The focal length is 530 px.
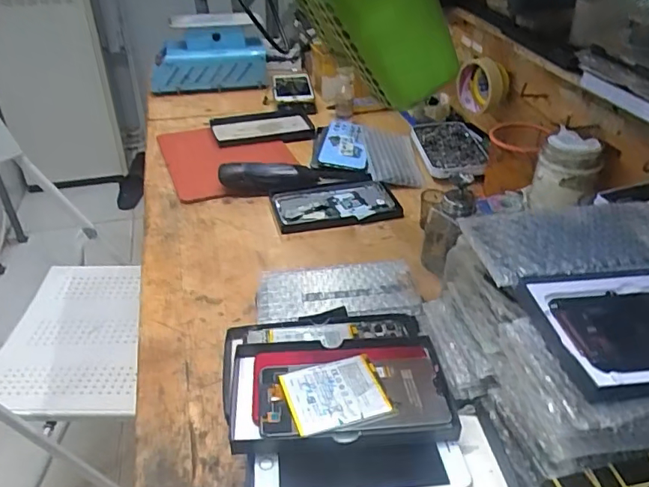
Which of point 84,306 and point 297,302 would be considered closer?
point 297,302

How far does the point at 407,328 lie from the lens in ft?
1.725

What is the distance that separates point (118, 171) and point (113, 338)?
1.345 metres

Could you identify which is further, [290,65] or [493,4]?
[290,65]

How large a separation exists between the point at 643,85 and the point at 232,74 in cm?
74.5

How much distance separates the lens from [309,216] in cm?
73.1

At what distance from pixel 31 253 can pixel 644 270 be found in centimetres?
171.4

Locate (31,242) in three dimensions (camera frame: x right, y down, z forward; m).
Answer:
(-0.913, -0.004, 1.658)

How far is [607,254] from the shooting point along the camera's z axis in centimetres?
39.9

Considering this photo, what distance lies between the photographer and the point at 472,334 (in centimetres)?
45.0

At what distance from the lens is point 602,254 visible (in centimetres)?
39.8

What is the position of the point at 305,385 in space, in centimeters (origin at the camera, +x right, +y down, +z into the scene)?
(-1.6, 11.6, 43.5)

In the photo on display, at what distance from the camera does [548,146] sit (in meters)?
0.632

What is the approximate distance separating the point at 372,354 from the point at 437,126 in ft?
1.766

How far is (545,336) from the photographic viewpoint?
35.0cm

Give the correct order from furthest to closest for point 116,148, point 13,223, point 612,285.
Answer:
point 116,148 → point 13,223 → point 612,285

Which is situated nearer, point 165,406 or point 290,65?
point 165,406

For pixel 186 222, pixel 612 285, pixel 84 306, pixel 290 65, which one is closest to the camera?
pixel 612 285

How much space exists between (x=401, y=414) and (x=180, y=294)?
0.295m

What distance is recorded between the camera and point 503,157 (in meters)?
0.769

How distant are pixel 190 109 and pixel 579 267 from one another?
80.3 centimetres

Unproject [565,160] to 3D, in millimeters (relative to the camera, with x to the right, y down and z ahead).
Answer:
(283, -97, 624)

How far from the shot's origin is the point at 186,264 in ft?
2.110
